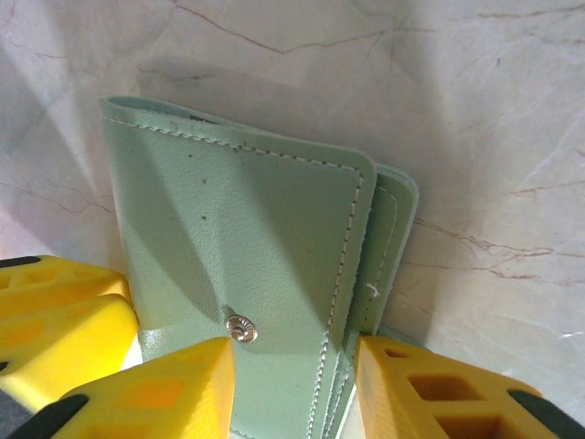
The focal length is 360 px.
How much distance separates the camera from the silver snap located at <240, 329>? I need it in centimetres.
Estimated at 10.2 centimetres.
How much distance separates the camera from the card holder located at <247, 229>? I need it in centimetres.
Estimated at 8.5 centimetres.
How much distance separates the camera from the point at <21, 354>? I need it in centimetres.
Estimated at 9.3 centimetres.
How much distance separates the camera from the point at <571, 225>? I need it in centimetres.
Estimated at 6.3 centimetres.
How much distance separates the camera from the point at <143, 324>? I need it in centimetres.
Estimated at 12.0 centimetres.
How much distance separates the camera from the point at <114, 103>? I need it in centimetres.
Estimated at 9.1 centimetres.
